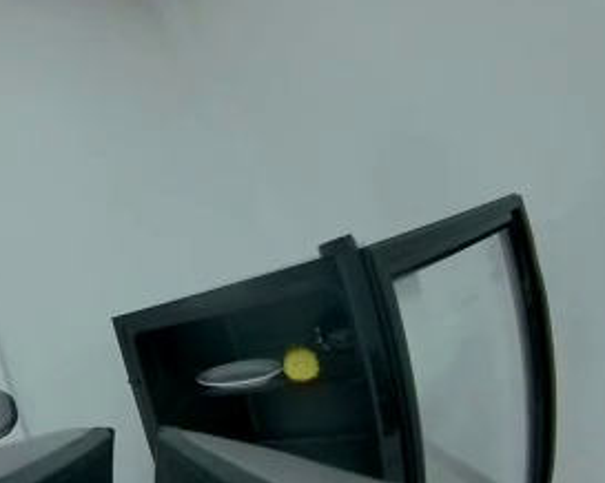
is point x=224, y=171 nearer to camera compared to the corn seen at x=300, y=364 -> no
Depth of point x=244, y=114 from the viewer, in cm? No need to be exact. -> approx. 114 centimetres
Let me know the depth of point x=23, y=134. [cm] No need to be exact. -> approx. 72 centimetres
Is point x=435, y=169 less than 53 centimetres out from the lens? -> no
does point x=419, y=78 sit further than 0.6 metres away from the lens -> yes
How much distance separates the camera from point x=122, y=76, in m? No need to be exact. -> approx. 1.04 metres
